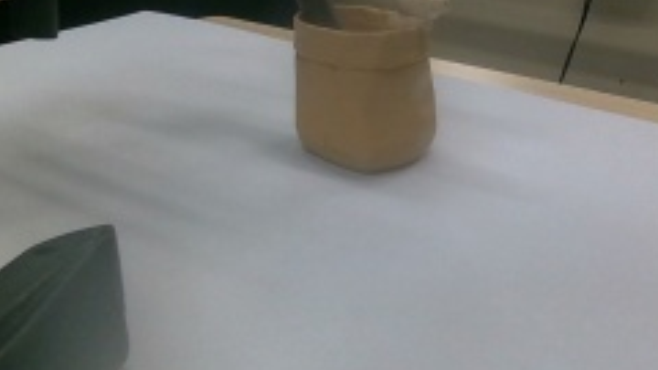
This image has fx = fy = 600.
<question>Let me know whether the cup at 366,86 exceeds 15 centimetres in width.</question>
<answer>no</answer>
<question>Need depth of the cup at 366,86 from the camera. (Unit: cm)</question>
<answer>31.4 centimetres</answer>
